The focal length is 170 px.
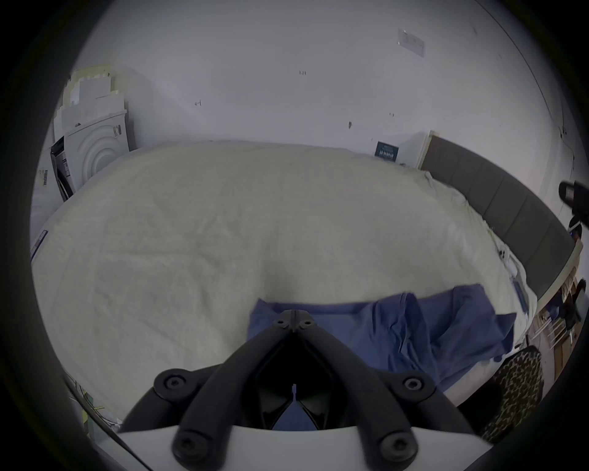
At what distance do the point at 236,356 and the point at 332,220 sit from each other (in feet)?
1.056

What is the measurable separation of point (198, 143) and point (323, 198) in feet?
2.897

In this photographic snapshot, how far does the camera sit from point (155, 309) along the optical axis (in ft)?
0.528

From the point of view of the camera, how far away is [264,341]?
7.3 centimetres

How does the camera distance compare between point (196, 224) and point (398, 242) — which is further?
point (398, 242)

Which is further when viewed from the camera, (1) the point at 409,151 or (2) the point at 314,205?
(1) the point at 409,151

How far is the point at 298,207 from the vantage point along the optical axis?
370 millimetres

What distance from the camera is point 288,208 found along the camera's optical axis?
0.363 meters

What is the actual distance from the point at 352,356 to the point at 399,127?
1.348 m

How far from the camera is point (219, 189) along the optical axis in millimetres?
391

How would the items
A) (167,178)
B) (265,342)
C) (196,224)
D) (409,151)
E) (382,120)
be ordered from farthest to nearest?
(409,151) > (382,120) > (167,178) > (196,224) > (265,342)

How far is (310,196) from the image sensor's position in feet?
1.363

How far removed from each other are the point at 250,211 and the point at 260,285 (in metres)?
0.169

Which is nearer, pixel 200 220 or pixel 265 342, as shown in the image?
pixel 265 342

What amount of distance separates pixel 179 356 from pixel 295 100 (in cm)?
117.9

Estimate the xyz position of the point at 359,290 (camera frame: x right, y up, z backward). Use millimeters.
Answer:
(94, -79, -234)

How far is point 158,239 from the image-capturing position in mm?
248

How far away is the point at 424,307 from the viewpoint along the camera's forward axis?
0.688 feet

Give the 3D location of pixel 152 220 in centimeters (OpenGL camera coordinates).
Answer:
(-29.2, 3.1, -27.9)

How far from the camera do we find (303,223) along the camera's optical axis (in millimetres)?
331

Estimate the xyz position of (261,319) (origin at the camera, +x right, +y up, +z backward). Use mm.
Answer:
(-38, -93, -176)

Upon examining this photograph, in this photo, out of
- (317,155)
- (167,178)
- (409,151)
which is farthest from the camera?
(409,151)

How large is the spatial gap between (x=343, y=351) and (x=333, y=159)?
0.775 meters
